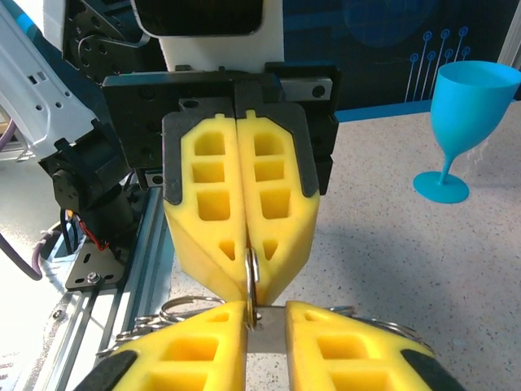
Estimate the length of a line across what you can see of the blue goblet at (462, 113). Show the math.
Real size ≈ 18.2 cm
Opposite edges: (424, 196), (486, 62)
Apparent size = √((486 − 424)² + (196 − 62)²) = 148 px
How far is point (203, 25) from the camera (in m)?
0.112
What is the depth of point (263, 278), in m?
0.092
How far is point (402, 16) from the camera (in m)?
0.604
